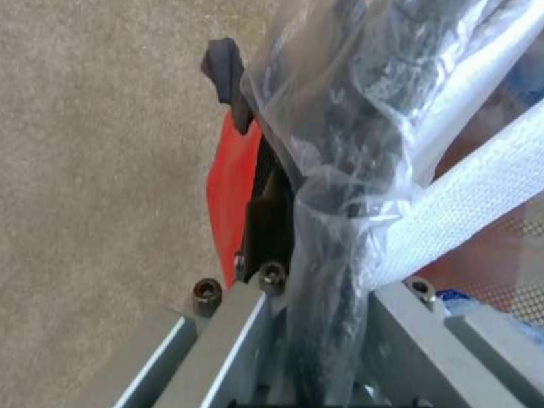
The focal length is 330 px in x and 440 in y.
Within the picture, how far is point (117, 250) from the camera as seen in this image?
41.9cm

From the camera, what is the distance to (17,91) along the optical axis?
38.2cm

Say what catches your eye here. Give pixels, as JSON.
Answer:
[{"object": "red wall", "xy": [232, 184]}, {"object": "bag", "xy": [339, 118]}]

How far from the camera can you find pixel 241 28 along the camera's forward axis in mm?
532

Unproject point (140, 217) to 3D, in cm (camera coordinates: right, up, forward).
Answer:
(-17.9, -1.3, 43.8)

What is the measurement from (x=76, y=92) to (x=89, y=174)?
3.29 inches

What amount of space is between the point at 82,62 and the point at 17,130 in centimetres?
10.2

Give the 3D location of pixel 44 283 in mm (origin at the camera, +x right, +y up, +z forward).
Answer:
(-267, -70, 373)

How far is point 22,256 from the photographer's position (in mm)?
366

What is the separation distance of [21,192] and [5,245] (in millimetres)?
48

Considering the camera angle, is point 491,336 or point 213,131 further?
point 213,131

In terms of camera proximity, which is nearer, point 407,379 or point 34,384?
point 407,379

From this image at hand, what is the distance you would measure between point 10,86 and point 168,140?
0.633 feet

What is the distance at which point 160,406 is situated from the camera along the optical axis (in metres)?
0.063

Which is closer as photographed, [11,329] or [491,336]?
[491,336]

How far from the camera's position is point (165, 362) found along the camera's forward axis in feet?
0.249

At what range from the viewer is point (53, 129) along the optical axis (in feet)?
1.294

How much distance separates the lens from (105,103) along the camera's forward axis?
42.7 centimetres
